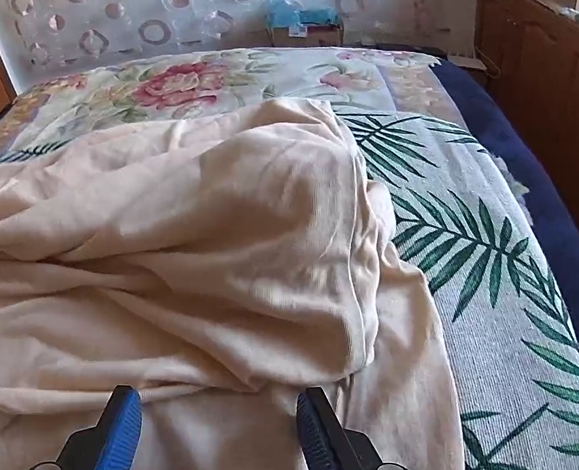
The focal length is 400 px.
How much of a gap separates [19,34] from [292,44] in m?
1.443

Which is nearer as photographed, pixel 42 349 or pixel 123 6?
pixel 42 349

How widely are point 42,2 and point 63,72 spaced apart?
1.448ft

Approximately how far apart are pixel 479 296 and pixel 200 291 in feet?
0.547

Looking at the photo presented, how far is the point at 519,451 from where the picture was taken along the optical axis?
160 mm

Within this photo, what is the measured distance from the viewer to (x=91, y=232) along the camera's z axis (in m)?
0.219

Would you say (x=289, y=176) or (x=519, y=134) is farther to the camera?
(x=519, y=134)

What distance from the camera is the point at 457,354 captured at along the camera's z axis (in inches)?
8.04

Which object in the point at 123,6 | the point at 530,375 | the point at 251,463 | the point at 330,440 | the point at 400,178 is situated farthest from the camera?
the point at 123,6

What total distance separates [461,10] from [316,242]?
204.7 cm

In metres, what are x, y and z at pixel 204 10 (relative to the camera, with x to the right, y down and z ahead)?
(-0.355, -1.102, 1.711)

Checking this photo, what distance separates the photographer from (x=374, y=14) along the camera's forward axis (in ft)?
5.632

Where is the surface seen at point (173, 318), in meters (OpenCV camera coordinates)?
(-0.060, 0.043, 0.202)

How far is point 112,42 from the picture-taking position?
5.826 ft

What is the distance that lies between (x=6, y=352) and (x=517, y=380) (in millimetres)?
299

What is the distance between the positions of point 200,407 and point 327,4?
1.959 m

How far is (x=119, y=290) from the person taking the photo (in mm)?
220

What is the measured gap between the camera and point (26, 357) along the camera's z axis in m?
0.191

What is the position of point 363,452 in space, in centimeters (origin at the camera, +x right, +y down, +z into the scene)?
(2.0, 5.1, 8.7)

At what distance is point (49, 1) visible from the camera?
1.556 meters

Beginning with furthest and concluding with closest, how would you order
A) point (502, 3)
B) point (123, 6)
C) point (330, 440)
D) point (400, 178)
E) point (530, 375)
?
1. point (123, 6)
2. point (502, 3)
3. point (400, 178)
4. point (530, 375)
5. point (330, 440)

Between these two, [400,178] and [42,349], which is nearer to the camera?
[42,349]

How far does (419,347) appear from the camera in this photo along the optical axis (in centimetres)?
20.1
